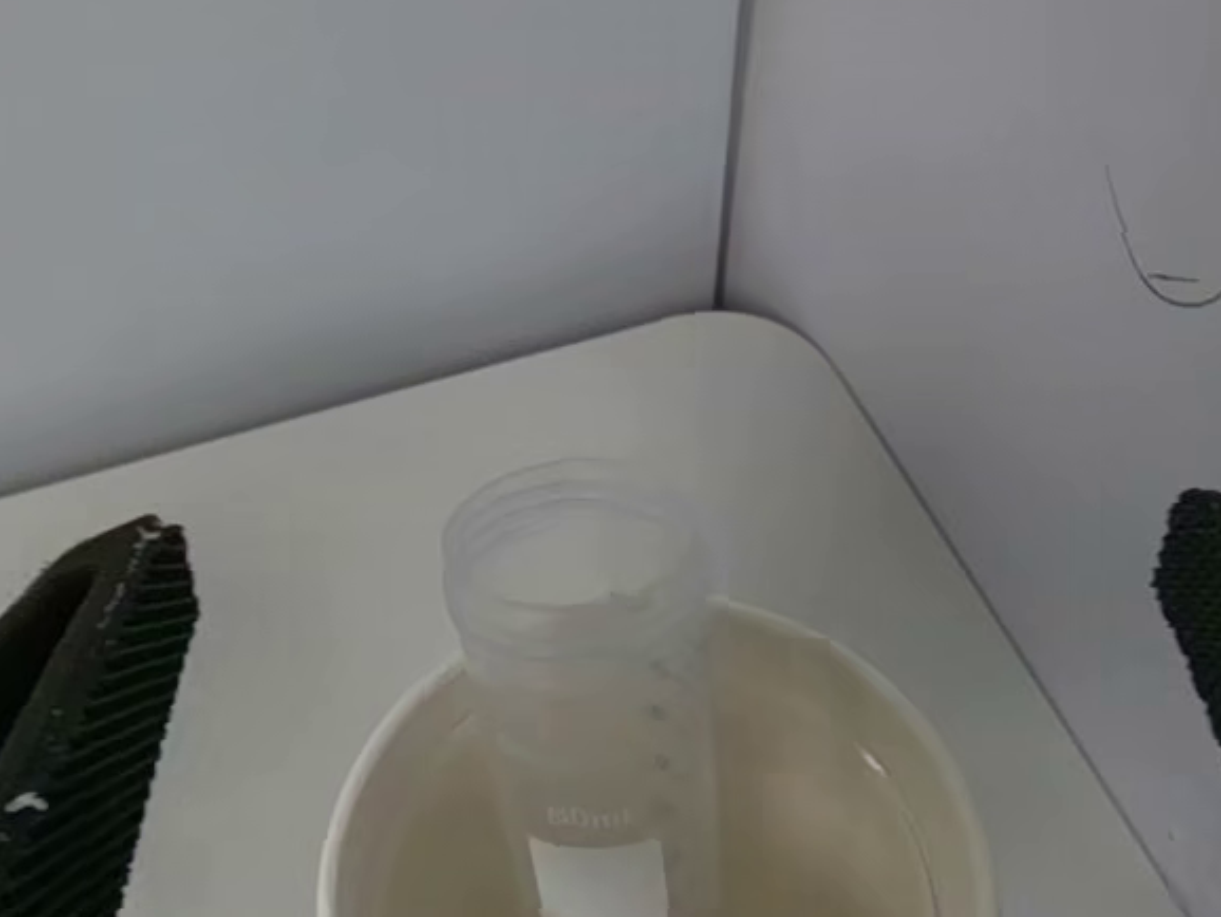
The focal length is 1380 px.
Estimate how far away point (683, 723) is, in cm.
17.7
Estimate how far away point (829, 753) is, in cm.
17.3
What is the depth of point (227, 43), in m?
0.265
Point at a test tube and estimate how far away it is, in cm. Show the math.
Pixel: (573, 784)
Edge pixels: (498, 802), (714, 792)
Size in the image = √((714 − 498)² + (802 − 792)²) = 216 px
True size ≈ 2.7 cm
Distance from the camera = focal length × true size / size in the image = 1380 × 2.7 / 216 = 17.3 cm
